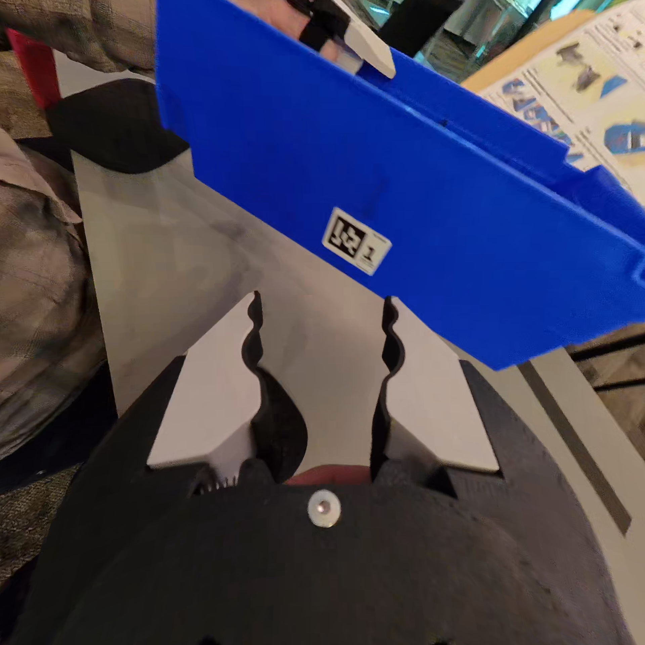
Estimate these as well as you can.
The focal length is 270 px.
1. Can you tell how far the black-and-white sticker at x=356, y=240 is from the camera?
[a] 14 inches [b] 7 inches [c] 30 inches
b
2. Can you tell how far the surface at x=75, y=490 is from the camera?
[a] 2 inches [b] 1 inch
a
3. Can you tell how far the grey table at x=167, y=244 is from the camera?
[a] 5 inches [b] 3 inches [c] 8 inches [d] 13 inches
d
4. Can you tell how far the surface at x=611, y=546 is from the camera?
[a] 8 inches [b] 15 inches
b
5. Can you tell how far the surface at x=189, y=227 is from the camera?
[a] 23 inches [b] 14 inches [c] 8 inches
b
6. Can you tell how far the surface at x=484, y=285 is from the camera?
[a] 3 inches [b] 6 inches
b
